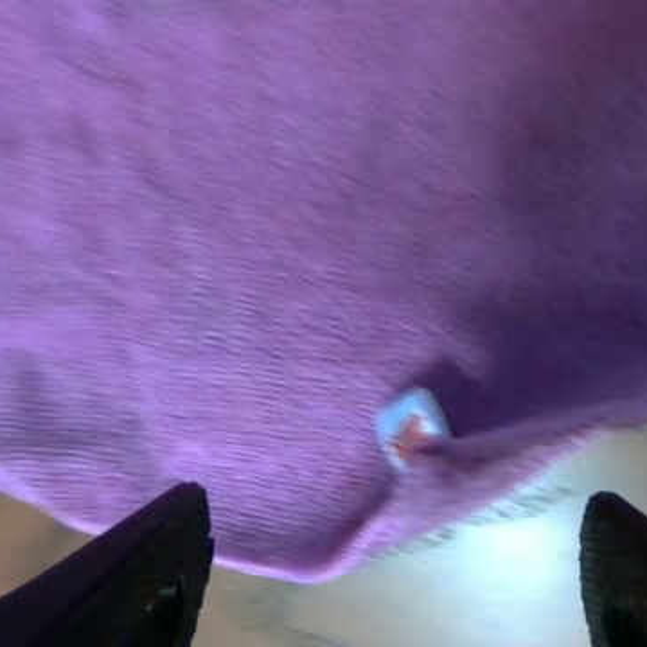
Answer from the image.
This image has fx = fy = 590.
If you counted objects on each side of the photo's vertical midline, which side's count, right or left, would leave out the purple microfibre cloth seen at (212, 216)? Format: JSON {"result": "right"}
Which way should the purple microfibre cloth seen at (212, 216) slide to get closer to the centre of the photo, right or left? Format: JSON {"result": "right"}
